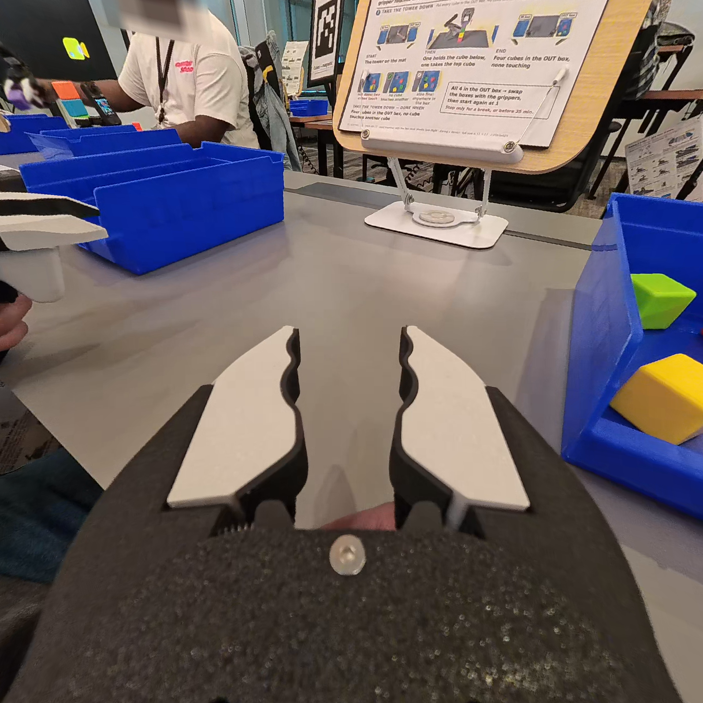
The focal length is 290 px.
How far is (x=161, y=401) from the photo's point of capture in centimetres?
22.7

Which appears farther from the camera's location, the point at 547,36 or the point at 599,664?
the point at 547,36

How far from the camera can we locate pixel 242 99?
1168mm

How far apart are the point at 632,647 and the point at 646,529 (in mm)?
180

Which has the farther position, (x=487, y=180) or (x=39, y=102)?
(x=39, y=102)

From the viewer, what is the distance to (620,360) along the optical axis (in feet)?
0.442

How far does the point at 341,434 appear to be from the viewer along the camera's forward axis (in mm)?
207

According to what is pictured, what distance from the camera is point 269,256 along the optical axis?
1.391 ft

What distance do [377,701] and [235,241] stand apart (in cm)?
51.4

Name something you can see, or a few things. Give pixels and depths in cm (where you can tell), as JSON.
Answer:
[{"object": "yellow cube", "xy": [664, 398], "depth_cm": 18.8}, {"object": "blue bin", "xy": [601, 329]}, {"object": "green cube", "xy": [660, 301], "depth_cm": 27.0}]

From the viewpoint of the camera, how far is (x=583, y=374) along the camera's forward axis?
191mm

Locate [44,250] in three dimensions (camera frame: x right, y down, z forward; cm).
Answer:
(-21.4, -7.0, 20.5)

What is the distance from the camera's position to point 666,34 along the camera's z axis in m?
2.388

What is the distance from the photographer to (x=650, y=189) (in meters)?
1.692

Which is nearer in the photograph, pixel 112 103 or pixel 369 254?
pixel 369 254

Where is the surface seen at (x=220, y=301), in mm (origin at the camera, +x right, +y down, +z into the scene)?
(-148, -56, 333)

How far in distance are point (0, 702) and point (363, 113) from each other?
25.32 inches

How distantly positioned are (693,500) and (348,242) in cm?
43.7
